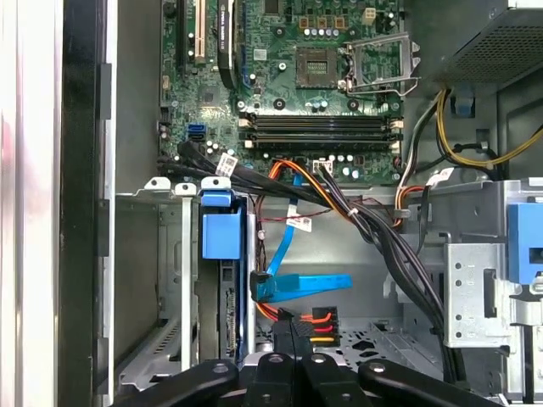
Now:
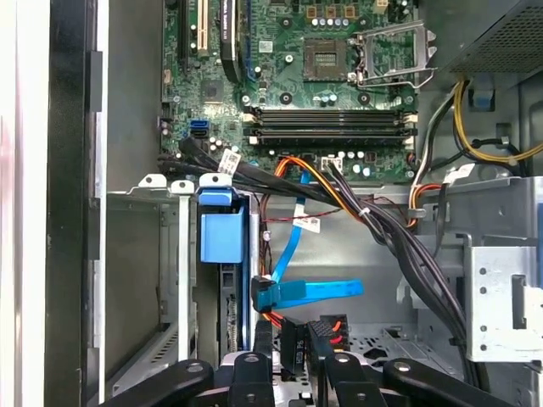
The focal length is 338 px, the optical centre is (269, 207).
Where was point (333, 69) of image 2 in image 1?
[324, 76]
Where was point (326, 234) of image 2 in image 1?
[317, 233]
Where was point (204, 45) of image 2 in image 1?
[201, 52]
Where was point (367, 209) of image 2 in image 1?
[356, 210]
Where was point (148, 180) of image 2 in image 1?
[154, 182]
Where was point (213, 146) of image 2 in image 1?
[210, 149]
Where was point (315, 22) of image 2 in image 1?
[307, 32]
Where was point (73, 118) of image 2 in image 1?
[84, 125]
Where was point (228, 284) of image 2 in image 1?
[227, 279]
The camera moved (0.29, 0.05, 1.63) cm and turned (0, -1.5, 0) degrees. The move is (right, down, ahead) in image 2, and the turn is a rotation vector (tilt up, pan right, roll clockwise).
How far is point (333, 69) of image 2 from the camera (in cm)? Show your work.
Same point in image 1: (324, 76)
Lens distortion: small
With the camera's turn undone = (324, 76) rotated by (0, 1.5, 0) degrees = (333, 75)
Disparity in y = 75 - 69 = 6 px, too small to triangulate
Estimated depth ≈ 32.2 cm
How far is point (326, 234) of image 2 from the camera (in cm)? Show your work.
Same point in image 1: (317, 233)
Lens distortion: small
With the camera's turn undone = (317, 233) rotated by (0, 1.5, 0) degrees = (326, 233)
Disparity in y = 233 - 234 = -1 px, too small to triangulate
Estimated depth ≈ 33.8 cm
